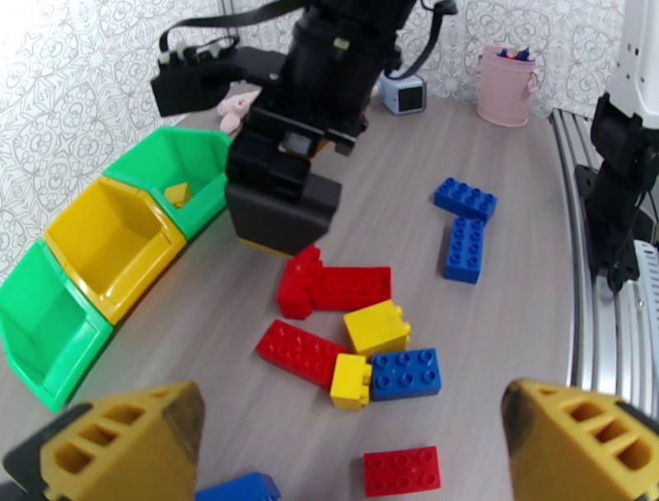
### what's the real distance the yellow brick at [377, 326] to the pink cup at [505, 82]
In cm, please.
41.8 cm

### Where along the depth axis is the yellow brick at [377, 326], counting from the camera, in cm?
24.0 cm

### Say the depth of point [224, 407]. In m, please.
0.233 m

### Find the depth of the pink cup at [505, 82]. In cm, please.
43.6 cm

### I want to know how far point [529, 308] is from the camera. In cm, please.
26.7 cm

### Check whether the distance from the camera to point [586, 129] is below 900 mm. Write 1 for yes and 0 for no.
1

